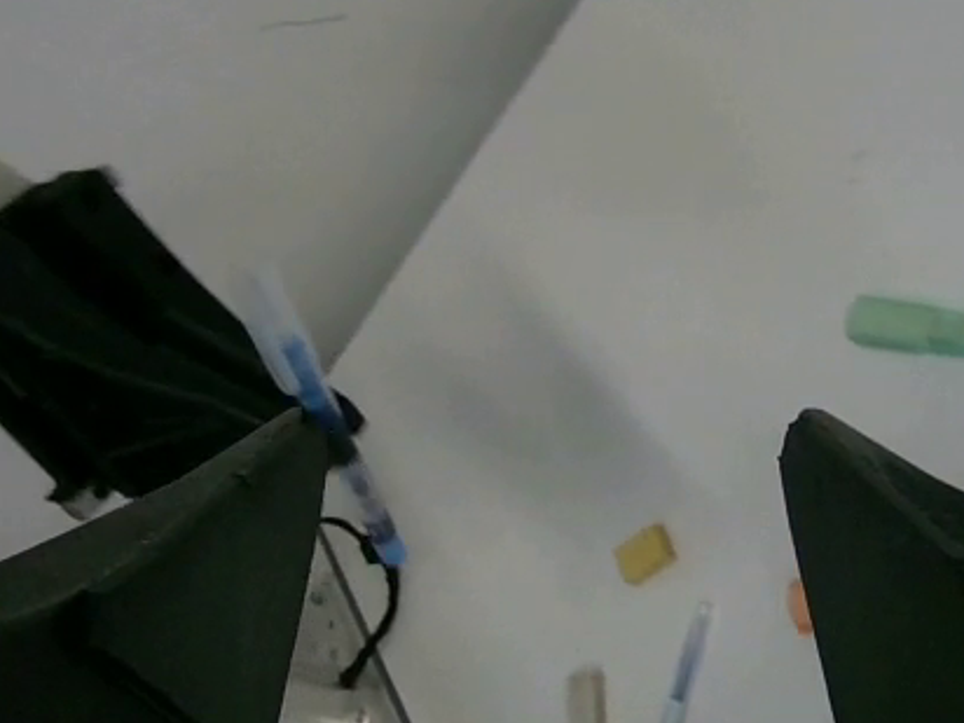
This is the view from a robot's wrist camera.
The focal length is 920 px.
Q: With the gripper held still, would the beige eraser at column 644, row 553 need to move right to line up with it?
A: No.
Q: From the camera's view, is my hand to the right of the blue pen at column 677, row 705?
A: No.
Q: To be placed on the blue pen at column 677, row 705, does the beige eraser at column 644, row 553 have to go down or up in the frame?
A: Down.
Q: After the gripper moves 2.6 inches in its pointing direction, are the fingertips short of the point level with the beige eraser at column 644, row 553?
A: Yes.
